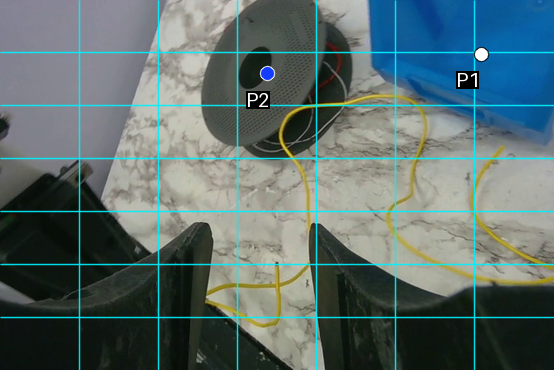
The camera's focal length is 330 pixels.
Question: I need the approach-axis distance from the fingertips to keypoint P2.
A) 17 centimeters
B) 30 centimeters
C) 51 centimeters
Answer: B)

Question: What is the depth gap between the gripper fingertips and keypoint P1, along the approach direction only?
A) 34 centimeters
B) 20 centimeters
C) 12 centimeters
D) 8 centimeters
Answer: B)

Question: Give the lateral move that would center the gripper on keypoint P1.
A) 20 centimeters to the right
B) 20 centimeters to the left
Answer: A)

